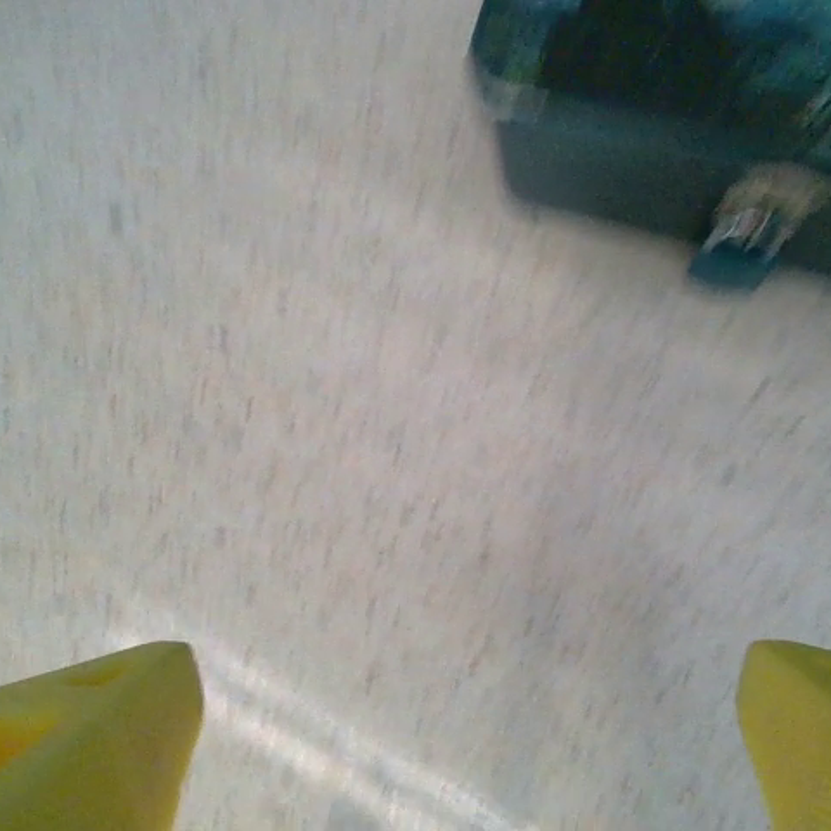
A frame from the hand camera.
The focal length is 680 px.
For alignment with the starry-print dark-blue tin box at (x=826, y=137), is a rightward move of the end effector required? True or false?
true
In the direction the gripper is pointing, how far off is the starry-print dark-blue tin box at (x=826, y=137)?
106 millimeters
